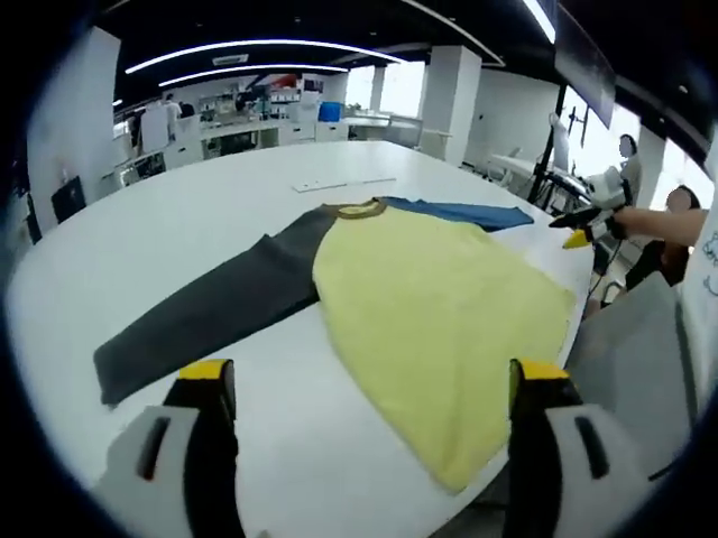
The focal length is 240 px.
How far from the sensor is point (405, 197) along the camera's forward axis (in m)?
0.545

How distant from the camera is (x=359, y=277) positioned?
0.968 feet

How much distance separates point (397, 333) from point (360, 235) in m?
0.186

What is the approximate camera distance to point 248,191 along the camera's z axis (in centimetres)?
50.0

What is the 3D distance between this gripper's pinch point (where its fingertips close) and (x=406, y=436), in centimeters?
10.0

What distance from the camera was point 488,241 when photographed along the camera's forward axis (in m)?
0.415

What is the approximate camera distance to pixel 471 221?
466mm

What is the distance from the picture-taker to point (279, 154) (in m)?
0.824

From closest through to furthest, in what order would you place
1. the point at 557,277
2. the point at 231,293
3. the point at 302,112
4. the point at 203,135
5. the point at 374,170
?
the point at 231,293 < the point at 557,277 < the point at 374,170 < the point at 203,135 < the point at 302,112

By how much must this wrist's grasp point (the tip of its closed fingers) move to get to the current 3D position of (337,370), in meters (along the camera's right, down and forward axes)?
(-0.027, 0.046, 0.075)

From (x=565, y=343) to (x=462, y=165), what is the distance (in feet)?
16.955

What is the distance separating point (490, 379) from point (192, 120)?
8.471 ft

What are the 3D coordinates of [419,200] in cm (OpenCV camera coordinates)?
(11.5, -14.9, 53.1)

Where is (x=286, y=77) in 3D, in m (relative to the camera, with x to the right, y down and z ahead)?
(-2.327, -5.232, 4.808)

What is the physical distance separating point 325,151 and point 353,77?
7006mm

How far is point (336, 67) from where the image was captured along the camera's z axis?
17.255 feet

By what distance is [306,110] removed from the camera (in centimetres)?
210.4

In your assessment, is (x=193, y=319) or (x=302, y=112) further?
(x=302, y=112)

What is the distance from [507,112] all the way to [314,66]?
531.8 centimetres

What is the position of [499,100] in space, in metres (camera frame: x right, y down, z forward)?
(2.755, -3.468, 3.540)

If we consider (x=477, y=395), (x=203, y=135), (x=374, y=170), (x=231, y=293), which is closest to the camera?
(x=477, y=395)

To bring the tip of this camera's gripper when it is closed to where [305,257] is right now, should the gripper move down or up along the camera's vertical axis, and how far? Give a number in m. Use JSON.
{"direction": "up", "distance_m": 0.060}

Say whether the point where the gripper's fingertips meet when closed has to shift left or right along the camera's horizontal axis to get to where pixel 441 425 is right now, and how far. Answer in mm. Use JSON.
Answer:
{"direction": "right", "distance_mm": 64}

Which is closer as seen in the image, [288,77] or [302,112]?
[302,112]

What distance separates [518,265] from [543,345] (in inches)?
7.05

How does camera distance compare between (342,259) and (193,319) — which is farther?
(342,259)

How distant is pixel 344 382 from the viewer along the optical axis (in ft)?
0.625
